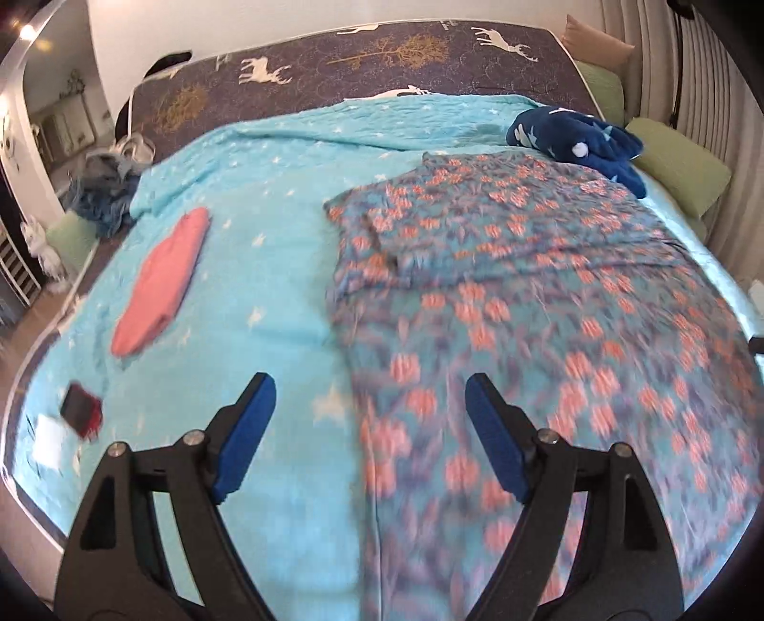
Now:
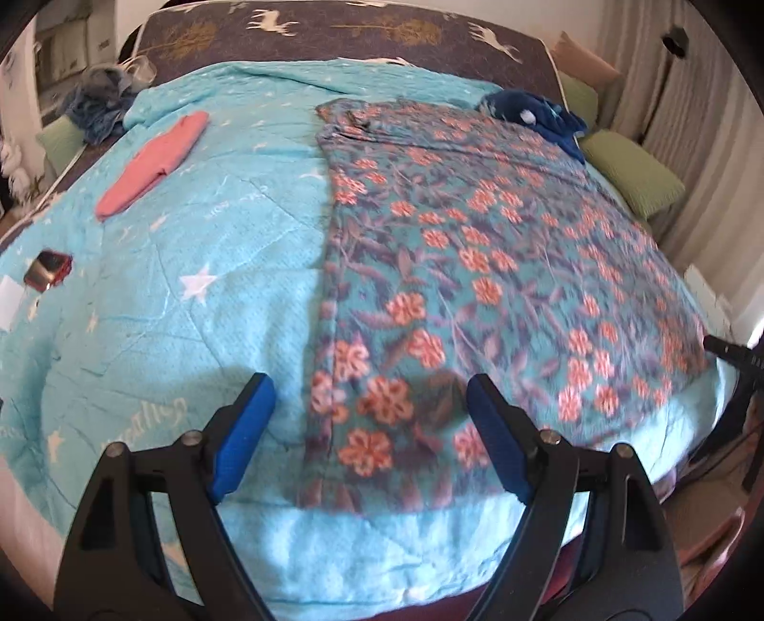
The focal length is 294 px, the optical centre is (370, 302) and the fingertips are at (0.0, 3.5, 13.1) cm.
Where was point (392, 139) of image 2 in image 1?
[434, 275]
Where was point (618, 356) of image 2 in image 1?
out of view
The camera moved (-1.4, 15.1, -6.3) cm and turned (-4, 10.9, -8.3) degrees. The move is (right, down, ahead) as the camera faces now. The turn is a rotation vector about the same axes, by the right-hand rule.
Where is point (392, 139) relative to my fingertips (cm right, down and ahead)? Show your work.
In image 1: (434, 275)
Lens distortion: too large to triangulate
Estimated depth ~ 28.6 cm
Right of the camera ~ 2.4 cm
Down from the camera ~ -17.9 cm
From the fingertips = (right, down, depth) - fingertips = (2.4, -17.9, 28.6) - (0.0, 3.5, 13.1) = (2.4, -21.4, 15.5) cm
Between the fingers? no
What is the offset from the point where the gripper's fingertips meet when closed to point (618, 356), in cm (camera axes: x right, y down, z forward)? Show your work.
In image 1: out of view, so can't triangulate
Estimated depth ~ 13.9 cm
Right of the camera ~ 16.3 cm
Down from the camera ~ 3.5 cm
From the fingertips = (right, down, depth) - fingertips = (16.3, 3.5, 13.9) - (0.0, 3.5, 13.1) = (16.3, 0.0, 0.8) cm
Between the fingers? no
